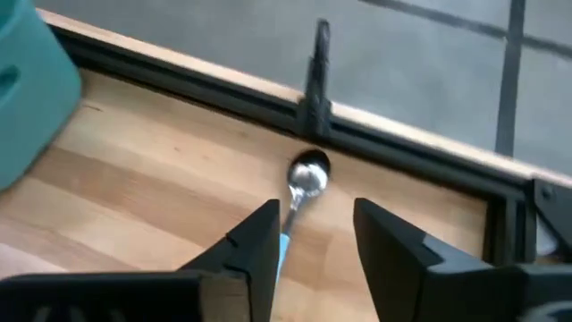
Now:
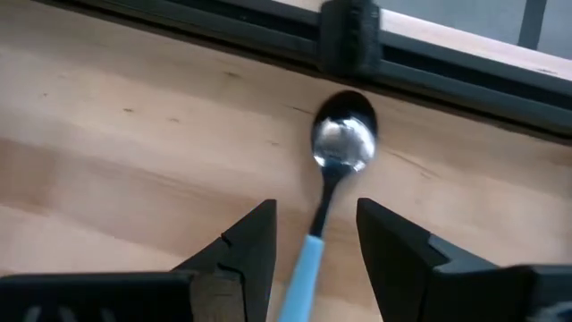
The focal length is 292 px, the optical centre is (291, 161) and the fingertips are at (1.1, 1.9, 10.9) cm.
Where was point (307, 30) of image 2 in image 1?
[288, 111]
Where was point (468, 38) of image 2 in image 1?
[386, 122]
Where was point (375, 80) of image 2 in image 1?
[331, 143]
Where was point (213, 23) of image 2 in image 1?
[235, 103]
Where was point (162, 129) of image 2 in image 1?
[197, 162]
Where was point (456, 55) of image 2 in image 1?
[380, 132]
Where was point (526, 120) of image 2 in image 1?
[428, 174]
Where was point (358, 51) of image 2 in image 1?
[317, 124]
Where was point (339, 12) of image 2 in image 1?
[305, 102]
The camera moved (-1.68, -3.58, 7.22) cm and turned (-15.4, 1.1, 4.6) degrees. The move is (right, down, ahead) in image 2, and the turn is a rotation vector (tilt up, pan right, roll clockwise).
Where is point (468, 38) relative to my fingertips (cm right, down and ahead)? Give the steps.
Same point in image 1: (386, 122)
Lens distortion: small
Corrected for the turn = (386, 122) rotated by (15.4, -1.1, -4.6) degrees = (380, 29)
Parallax in x = 380 − 468 = -88 px
Pixels from centre = 380 − 291 = 89 px
Depth = (focal length × move right − pixels from centre × move ahead) ÷ parallax = (292 × (-1.68) − 89 × 7.22) ÷ (-88) = (-490.56 − 642.58) ÷ (-88) = -1133.14 ÷ (-88) = 12.9 cm
Right of the camera ≈ 8.0 cm
Down from the camera ≈ -5.5 cm
Offset = (right, down, depth) − fingertips = (8.0, -5.5, 12.9) − (1.1, 1.9, 10.9) = (6.9, -7.4, 2.0) cm
Between the fingers? no
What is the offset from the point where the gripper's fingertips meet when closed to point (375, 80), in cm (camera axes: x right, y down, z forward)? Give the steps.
Same point in image 1: (331, 143)
Lens distortion: small
Corrected for the turn = (331, 143) rotated by (15.4, -1.1, -4.6) degrees = (322, 58)
Parallax in x = 322 − 375 = -53 px
Pixels from centre = 322 − 291 = 31 px
Depth = (focal length × move right − pixels from centre × move ahead) ÷ parallax = (292 × (-1.68) − 31 × 7.22) ÷ (-53) = (-490.56 − 223.82) ÷ (-53) = -714.38 ÷ (-53) = 13.5 cm
Right of the camera = (x − centre x) × depth ÷ focal length = (375 − 291) × 13.5 ÷ 292 = 3.9 cm
Down from the camera = (y − centre y) × depth ÷ focal length = (80 − 161) × 13.5 ÷ 292 = -3.7 cm
Offset = (right, down, depth) − fingertips = (3.9, -3.7, 13.5) − (1.1, 1.9, 10.9) = (2.8, -5.6, 2.6) cm
Between the fingers? no
